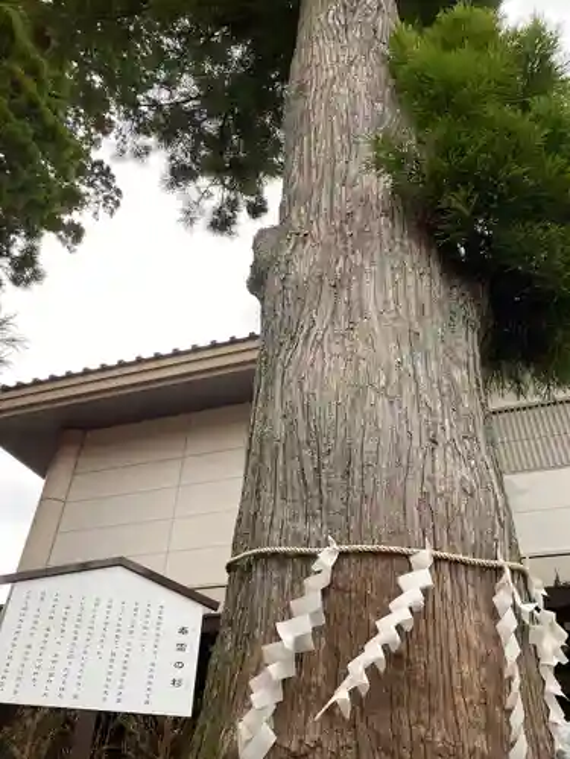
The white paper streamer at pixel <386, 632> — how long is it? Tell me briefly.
1.8 feet end to end.

